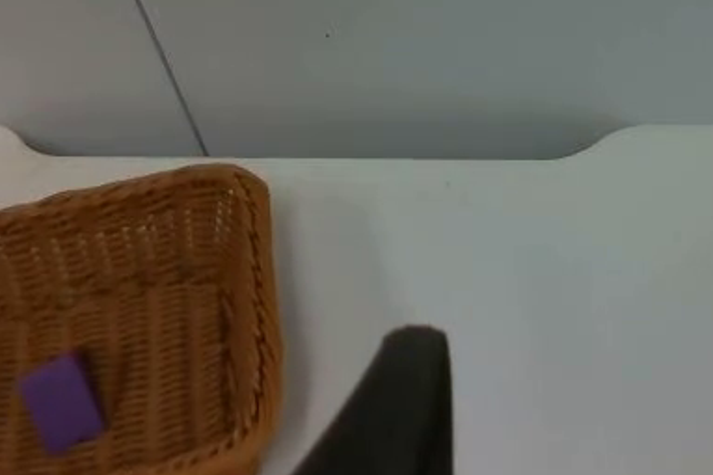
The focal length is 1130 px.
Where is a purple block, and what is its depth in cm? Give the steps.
Pixel: (62, 399)
Opposite edges: (45, 365), (79, 441)
Apparent span = √((79 - 45)² + (441 - 365)²) = 83 px
Actual span ≈ 4.3 cm
Depth = focal length × actual span / apparent span = 1130 × 4.3 / 83 = 58.5 cm
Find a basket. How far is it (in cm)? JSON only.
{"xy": [188, 237], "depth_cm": 65.5}
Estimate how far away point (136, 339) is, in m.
0.642
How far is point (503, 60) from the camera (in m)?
0.695
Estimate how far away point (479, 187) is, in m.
0.709
